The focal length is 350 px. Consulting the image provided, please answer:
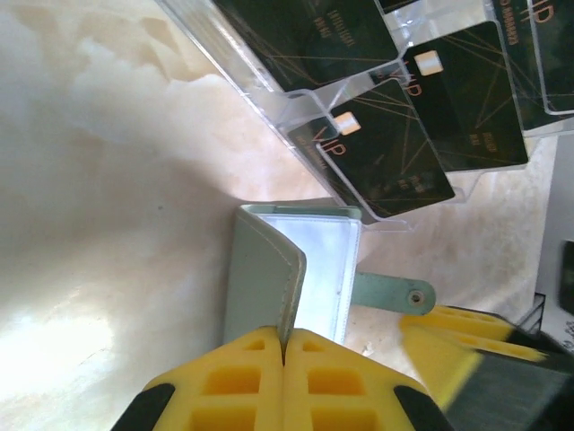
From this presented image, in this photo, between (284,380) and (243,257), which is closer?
(284,380)

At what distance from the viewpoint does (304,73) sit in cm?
14.7

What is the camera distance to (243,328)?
0.131m

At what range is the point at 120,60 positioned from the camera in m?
0.118

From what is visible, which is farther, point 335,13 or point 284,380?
point 335,13

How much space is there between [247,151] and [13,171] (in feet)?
0.279

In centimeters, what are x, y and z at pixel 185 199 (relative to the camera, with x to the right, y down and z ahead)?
(-3.8, -0.7, 14.1)

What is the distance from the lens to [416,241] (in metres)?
0.273

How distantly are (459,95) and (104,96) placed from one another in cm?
14.6

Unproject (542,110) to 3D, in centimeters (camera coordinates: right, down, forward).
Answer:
(13.1, -5.4, 17.5)

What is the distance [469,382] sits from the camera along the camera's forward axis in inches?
6.50

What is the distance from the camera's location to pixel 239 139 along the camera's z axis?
0.503 ft

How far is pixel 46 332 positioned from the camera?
115 mm

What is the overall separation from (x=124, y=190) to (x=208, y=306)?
6.2 centimetres

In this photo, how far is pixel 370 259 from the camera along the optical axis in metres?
0.234

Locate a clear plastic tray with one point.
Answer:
(231, 46)

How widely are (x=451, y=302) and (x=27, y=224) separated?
0.343 metres

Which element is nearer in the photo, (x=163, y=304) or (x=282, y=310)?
(x=282, y=310)
